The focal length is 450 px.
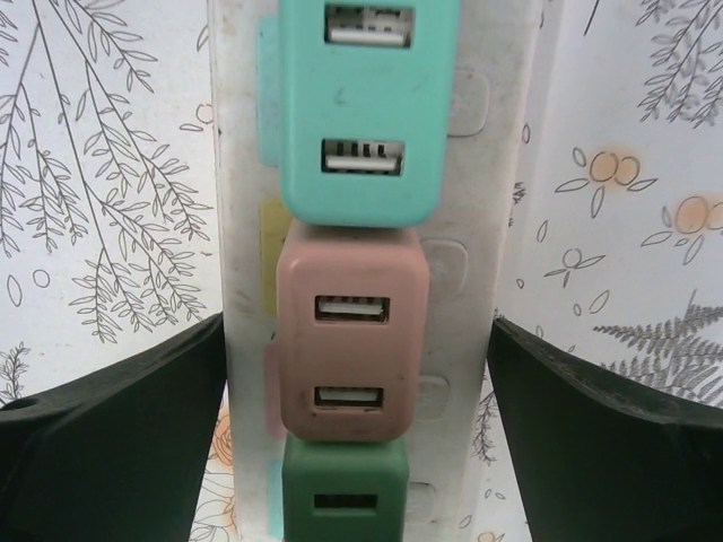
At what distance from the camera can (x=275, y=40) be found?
101 millimetres

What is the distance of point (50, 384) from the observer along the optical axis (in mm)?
165

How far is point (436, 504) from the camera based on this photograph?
14.9 centimetres

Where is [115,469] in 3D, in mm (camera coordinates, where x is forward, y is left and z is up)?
(80, 45, -37)

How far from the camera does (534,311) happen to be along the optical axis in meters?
0.160

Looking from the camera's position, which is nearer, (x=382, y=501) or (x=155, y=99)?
(x=382, y=501)

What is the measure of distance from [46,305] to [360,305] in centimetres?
13.6

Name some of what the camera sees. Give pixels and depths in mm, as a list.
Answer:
- pink plug (353,344): 76 mm
- teal plug (359,102): 64 mm
- white socket strip (503,203): 116 mm

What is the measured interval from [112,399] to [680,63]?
174mm

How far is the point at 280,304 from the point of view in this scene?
7.5cm

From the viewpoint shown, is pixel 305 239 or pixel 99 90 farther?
pixel 99 90

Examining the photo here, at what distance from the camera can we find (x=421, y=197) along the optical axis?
0.069 metres

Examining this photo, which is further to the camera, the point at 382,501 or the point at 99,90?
the point at 99,90

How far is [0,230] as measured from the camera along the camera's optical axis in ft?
0.477

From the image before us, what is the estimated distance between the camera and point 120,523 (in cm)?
8.3

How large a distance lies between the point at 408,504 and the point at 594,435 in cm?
8.9

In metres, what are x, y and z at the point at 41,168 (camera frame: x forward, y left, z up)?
(0.139, 0.102, 0.032)

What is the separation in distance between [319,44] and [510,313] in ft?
0.406
